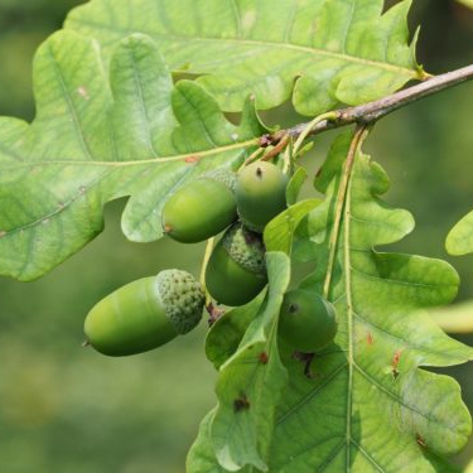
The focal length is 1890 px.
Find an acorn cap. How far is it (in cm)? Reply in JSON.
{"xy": [181, 299], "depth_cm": 43.4}
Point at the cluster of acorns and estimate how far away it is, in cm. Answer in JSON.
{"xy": [222, 273], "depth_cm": 41.7}
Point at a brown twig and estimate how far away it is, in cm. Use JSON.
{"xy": [402, 96], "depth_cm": 44.6}
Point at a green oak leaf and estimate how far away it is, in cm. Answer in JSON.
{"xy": [64, 160], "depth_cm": 46.4}
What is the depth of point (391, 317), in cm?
44.2
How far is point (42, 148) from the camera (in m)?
0.468
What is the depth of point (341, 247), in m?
0.452
